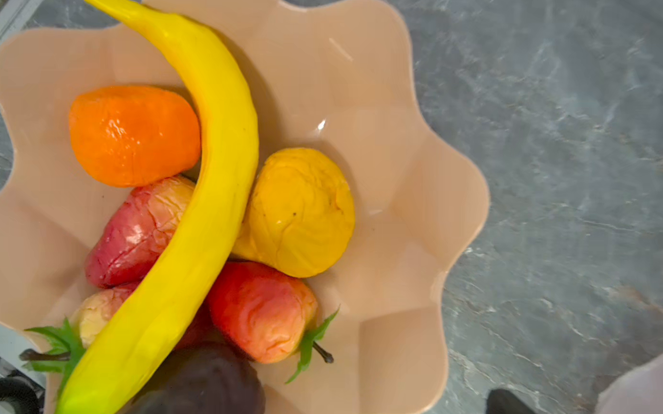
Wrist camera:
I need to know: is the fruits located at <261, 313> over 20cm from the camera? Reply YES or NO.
NO.

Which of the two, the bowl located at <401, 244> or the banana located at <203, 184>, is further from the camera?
The bowl.

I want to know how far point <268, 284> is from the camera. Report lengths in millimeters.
~163mm.

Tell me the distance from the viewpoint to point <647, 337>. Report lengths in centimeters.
~25.0cm.

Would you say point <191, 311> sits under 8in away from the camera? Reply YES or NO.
YES.

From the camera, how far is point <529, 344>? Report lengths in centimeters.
~23.9cm.

